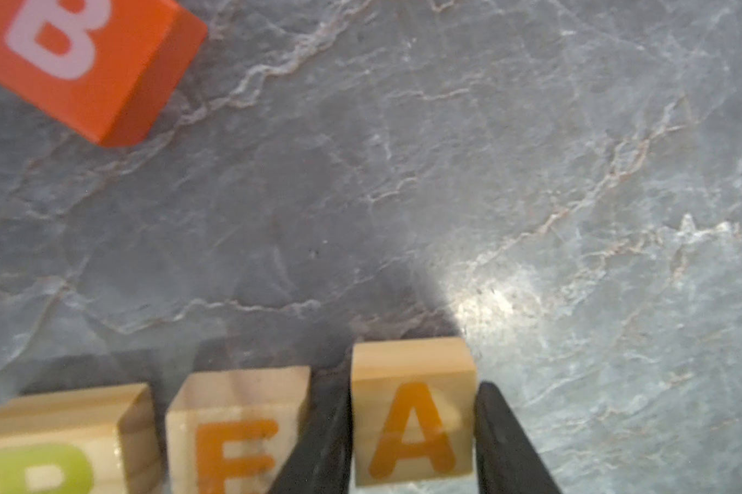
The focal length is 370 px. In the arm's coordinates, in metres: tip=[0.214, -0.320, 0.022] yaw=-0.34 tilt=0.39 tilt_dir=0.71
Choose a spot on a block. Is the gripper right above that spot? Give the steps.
Block: at (52, 18)
Going straight down, the gripper lands at: (402, 406)
Offset right in the image ~ -0.064 m
Offset up in the image ~ 0.084 m
Image right, in the arm's axes = (cos(yaw), sin(yaw)) = (cos(-0.34), sin(-0.34)) = (0.943, -0.333)
Image up, in the arm's axes = (-sin(yaw), cos(yaw)) = (0.333, 0.943)
Move = offset right * image right + offset up * image up = -0.064 * (0.943, -0.333) + 0.084 * (0.333, 0.943) = (-0.032, 0.101) m
Target = tip + move = (0.214, -0.320) + (-0.032, 0.101) = (0.182, -0.219) m
Distance to move = sqrt((-0.032)**2 + 0.101**2) = 0.106 m
Lined up (within 0.02 m)? 0.106 >= 0.02, so no
